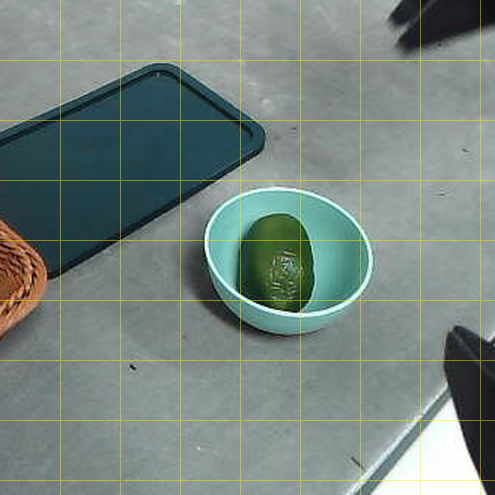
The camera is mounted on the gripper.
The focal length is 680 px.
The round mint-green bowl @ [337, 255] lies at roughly 0.516 m from the camera.
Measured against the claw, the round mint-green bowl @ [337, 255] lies right.
